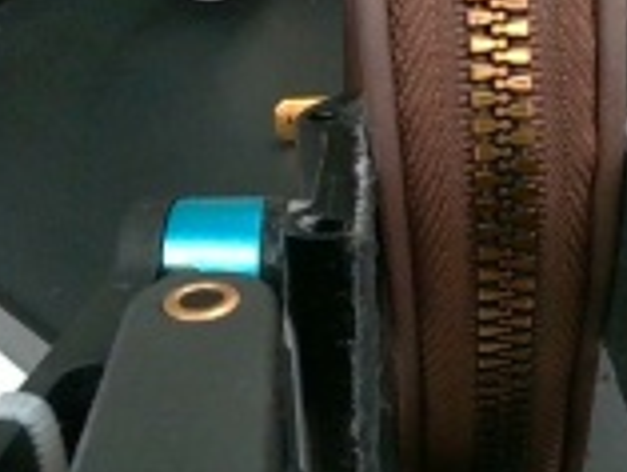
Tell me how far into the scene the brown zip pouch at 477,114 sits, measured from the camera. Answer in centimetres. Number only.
8.8
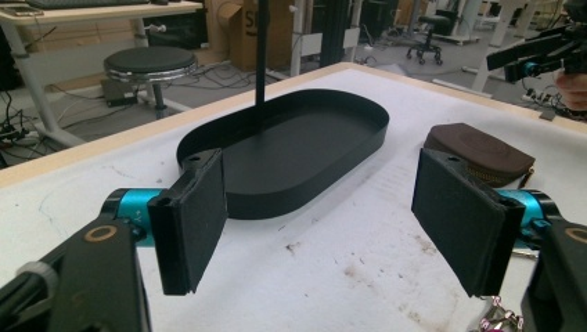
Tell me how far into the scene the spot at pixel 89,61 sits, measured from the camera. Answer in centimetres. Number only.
149.0
